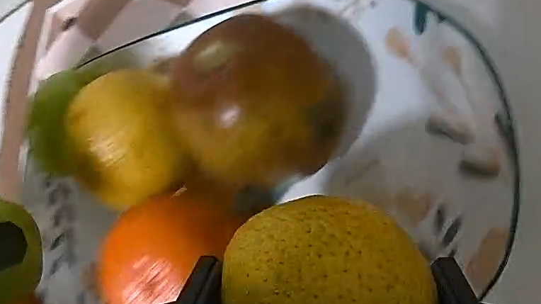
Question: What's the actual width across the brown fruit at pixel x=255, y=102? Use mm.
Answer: 55 mm

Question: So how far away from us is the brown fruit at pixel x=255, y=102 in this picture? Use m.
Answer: 0.133 m

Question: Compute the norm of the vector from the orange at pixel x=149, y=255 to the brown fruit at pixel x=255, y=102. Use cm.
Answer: 6.6 cm

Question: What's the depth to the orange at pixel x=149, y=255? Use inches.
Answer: 5.6 in

